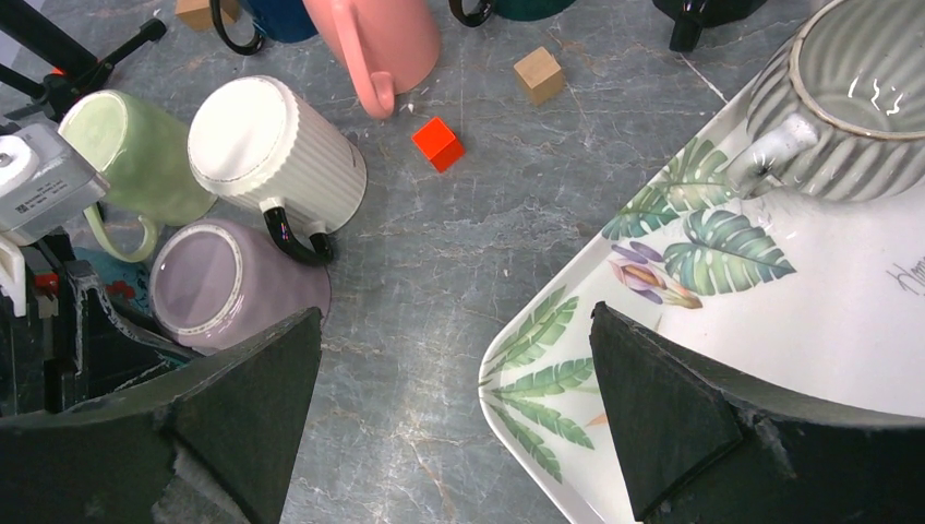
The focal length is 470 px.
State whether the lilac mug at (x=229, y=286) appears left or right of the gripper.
left
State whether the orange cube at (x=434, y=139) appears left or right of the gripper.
left
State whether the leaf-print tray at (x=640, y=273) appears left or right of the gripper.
right
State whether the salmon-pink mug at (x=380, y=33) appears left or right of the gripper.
left
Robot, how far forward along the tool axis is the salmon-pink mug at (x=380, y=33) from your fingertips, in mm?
249 millimetres
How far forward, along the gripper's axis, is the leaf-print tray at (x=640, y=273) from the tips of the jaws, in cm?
10.2 centimetres
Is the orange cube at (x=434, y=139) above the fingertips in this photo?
yes
